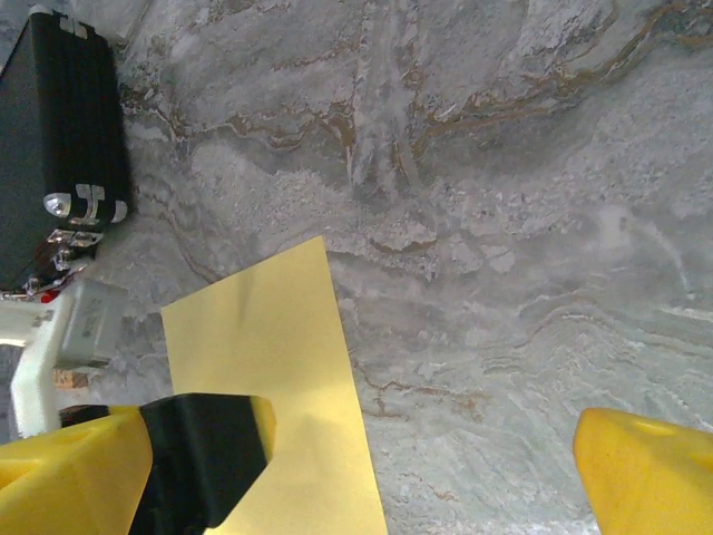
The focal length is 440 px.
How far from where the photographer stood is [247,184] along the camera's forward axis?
1.002 ft

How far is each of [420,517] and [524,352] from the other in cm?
10.4

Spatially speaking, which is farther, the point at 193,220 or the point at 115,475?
the point at 193,220

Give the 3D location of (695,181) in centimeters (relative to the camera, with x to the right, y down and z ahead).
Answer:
(12.0, -3.1, 15.3)

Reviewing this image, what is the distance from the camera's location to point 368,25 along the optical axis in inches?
9.53

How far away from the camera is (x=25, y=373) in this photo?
20.4cm

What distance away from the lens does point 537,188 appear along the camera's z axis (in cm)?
18.7

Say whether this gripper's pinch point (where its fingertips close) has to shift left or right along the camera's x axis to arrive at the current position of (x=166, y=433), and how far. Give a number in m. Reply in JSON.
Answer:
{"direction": "left", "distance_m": 0.084}

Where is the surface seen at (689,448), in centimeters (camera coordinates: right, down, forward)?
(5.5, 3.0, 7.1)

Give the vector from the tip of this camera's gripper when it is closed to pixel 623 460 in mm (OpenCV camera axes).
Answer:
(47, 0, -15)

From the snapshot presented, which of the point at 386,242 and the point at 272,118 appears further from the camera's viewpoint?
the point at 272,118

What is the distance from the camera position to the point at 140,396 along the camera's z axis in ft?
1.31

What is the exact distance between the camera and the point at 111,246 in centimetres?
43.7

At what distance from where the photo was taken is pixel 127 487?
0.284ft

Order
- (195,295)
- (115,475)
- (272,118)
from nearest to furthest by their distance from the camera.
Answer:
(115,475) < (272,118) < (195,295)

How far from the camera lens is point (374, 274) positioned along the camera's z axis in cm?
23.9

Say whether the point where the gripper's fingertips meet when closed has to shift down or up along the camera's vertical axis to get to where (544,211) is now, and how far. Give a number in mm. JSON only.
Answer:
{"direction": "up", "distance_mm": 60}

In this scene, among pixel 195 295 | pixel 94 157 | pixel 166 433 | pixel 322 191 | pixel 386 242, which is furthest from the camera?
pixel 94 157

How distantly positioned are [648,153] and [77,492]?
198 millimetres

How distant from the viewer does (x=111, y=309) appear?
0.22 m

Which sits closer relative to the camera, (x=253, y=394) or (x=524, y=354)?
(x=524, y=354)

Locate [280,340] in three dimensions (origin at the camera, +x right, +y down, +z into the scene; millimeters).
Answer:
(-51, 47, 285)

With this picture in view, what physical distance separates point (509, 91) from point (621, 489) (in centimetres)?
16.7

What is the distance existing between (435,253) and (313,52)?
0.493ft

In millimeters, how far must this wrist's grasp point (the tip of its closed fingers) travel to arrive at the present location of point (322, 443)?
184

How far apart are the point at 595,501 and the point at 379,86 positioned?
0.697 ft

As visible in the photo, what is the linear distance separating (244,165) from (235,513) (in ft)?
0.82
